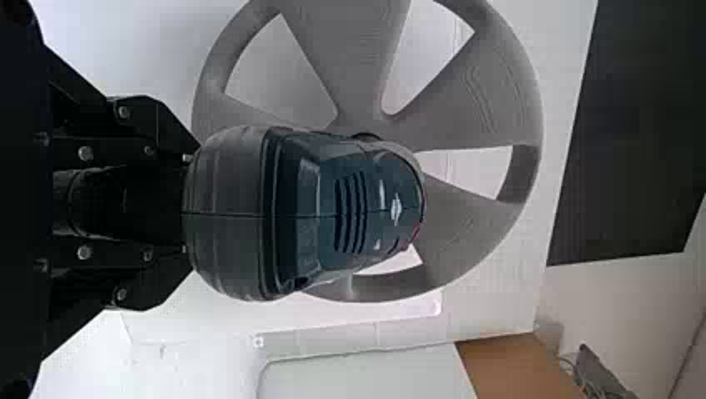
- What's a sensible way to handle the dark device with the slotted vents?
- Hold it firmly by its body, keep the vents uncovered, and make sure it's switched off before touching its working end.
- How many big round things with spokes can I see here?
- One
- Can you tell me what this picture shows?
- A dark, vented device attached to a black bracket is held in front of a grey spoked wheel, with a pale surface and a dark panel behind it.
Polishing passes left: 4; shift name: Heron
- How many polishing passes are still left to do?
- There are 4 polishing passes left.
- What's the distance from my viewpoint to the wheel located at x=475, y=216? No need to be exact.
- approx. 30 centimeters
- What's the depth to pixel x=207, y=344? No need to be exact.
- approx. 72 centimeters
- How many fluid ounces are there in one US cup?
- 8 fluid ounces
